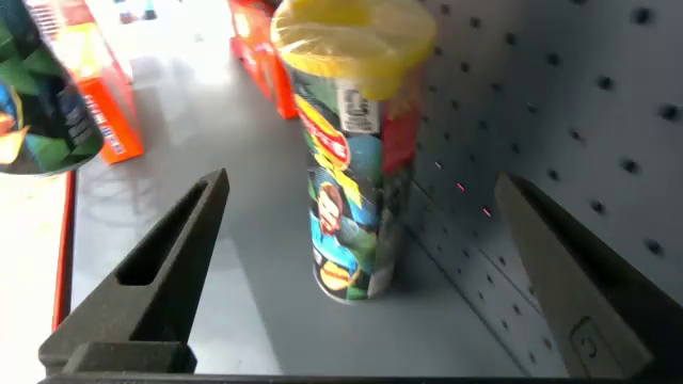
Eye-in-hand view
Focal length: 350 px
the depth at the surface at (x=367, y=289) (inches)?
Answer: approximately 10.7 inches
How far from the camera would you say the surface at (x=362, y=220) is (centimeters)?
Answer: approximately 21.4 centimeters
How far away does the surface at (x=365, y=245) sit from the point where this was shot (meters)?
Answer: approximately 0.231 meters
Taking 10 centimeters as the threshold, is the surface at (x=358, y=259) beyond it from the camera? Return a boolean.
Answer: true
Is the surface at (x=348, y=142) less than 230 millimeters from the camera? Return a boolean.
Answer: true
